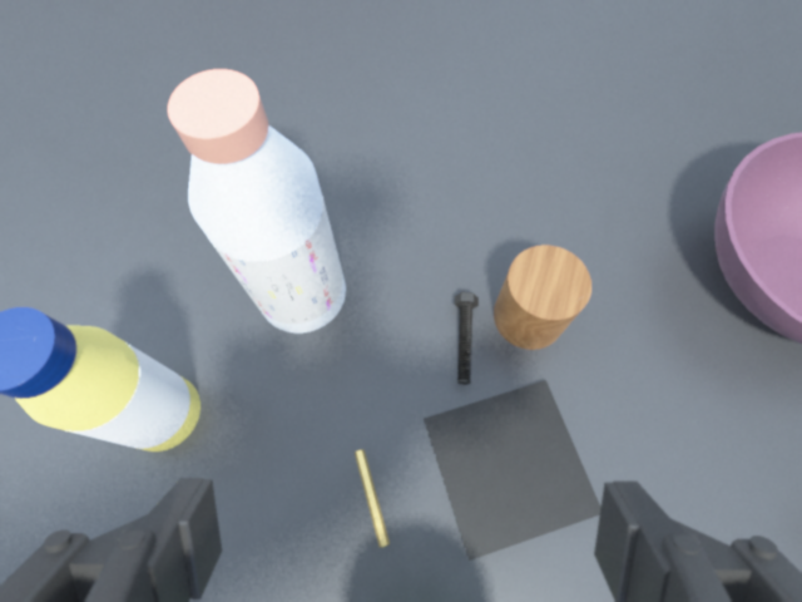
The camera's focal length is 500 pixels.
How far in the gripper's pointing direction does the driver bit seen at (371, 498) lie beyond the fingertips, in cm?
Answer:
10.9
aligned with the tile seen at (510, 469) within 4.2 cm?
Answer:
no
How far off is the cylinder seen at (541, 296) from the hand's fingertips, in cm?
Answer:
15.4
How far away along the pointing direction is the bottle seen at (258, 201) from the gripper fingertips, in cm?
Answer:
8.7
Where's the driver bit seen at (371, 498) relative to the claw, left or right?
Answer:
left
how far to the bottle seen at (93, 383) from gripper tips in each direction
[cm]
Answer:
left 12.0, up 0.1 and forward 6.8
Tell me the gap between the fingertips and the bolt seen at (465, 334). [cm]
Answer:
16.7
